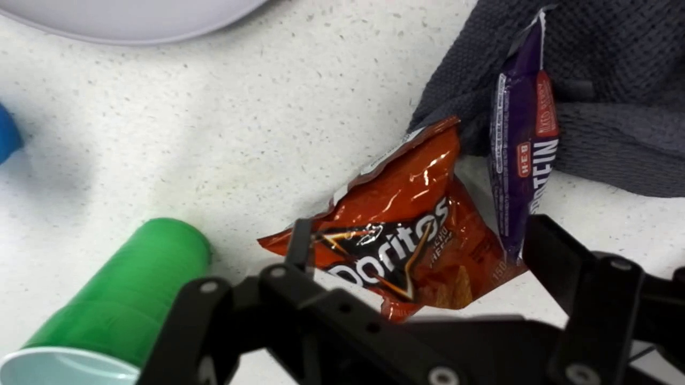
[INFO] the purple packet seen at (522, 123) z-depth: 7.7 inches.
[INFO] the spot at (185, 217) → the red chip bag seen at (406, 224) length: 6.8 inches.
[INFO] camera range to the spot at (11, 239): 12.2 inches.
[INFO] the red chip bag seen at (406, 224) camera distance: 8.1 inches.
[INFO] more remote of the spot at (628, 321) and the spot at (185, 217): The spot at (185, 217).
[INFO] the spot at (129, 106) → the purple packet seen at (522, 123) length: 8.9 inches.
